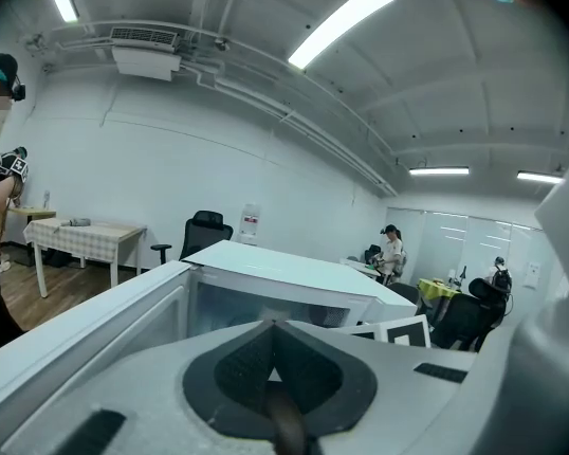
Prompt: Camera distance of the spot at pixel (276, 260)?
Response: 0.38 m

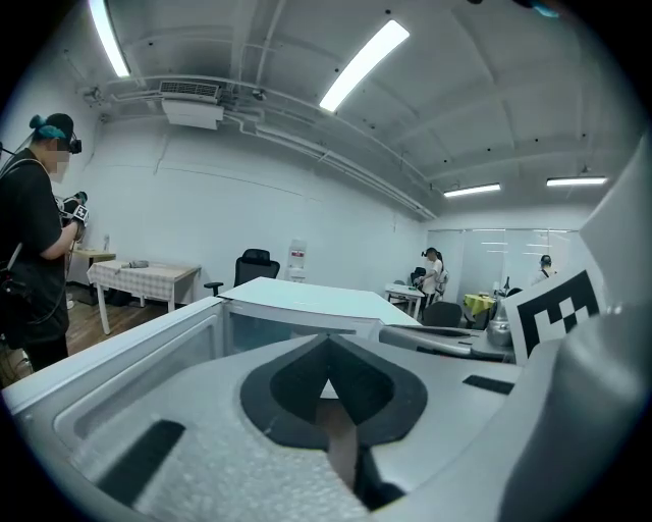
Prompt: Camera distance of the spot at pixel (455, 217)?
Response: 3.48 m

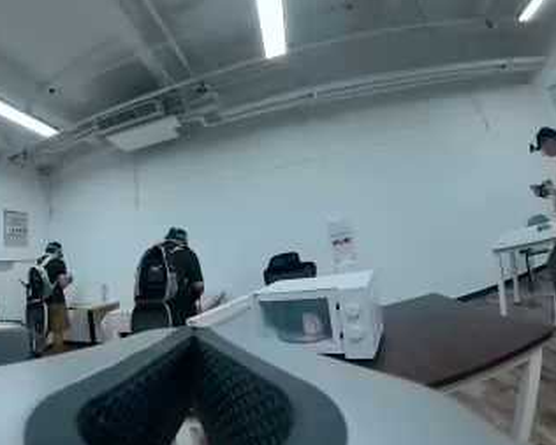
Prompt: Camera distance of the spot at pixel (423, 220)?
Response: 3.24 m

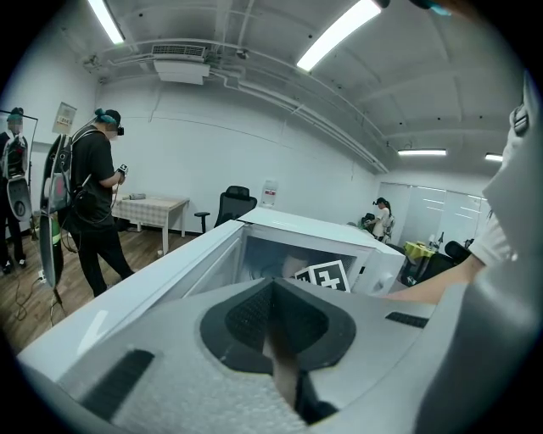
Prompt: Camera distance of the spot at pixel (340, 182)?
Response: 3.22 m

